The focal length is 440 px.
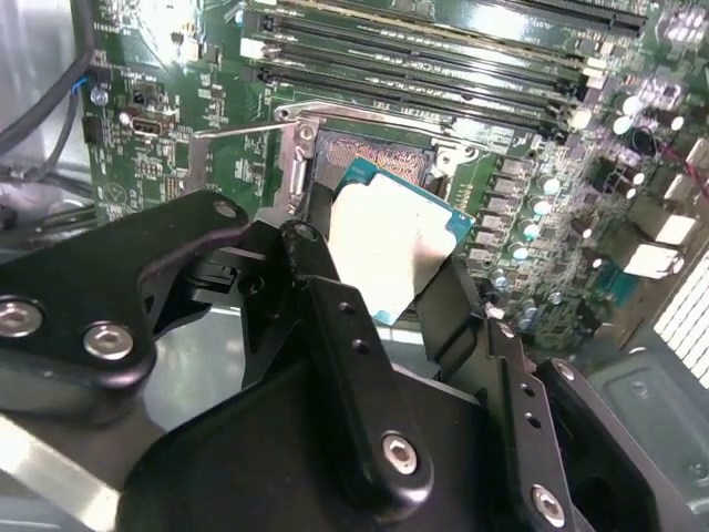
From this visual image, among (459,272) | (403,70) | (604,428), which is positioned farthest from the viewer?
(403,70)

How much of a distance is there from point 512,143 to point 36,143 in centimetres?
25.2

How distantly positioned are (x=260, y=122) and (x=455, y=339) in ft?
0.480

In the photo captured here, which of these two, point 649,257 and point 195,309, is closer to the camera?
point 195,309

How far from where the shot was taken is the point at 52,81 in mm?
218

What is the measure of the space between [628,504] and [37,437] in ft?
0.332

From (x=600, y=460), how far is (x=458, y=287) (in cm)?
6.1

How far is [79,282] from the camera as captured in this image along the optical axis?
0.219 ft

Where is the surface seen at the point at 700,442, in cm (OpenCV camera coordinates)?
(15.0, 7.7, 18.7)

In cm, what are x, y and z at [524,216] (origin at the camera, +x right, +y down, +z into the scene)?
(9.5, -2.6, 24.1)

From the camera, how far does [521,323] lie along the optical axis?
0.891ft

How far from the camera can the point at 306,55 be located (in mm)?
197

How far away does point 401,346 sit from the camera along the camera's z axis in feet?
0.903

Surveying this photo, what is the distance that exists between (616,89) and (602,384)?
150mm

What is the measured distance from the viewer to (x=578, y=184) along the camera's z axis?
232mm

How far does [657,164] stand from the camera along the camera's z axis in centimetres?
22.4

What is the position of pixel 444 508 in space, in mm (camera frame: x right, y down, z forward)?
(14, 37, 66)

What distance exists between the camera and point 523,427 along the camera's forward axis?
8.1 centimetres

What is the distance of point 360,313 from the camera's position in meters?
0.088

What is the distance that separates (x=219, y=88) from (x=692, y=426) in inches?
10.45

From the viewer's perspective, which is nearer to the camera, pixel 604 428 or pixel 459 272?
pixel 604 428

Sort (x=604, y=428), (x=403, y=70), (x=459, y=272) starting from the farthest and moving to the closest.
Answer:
(x=403, y=70) > (x=459, y=272) > (x=604, y=428)

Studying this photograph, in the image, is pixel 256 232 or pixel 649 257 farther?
pixel 649 257
